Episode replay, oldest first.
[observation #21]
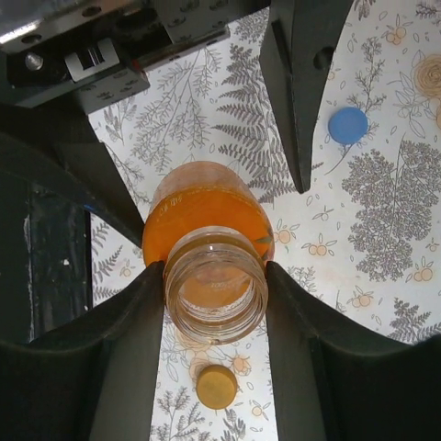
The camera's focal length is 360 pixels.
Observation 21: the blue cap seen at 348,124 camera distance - 329 millimeters
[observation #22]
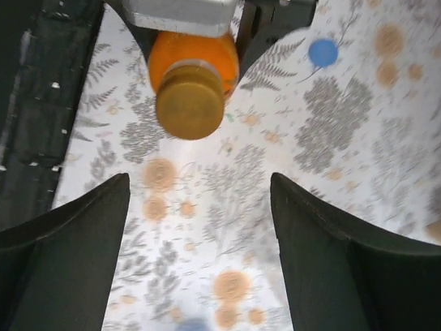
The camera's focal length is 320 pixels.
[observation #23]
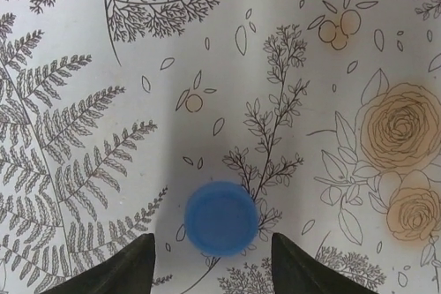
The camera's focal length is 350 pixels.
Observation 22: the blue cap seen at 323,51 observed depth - 381 millimeters
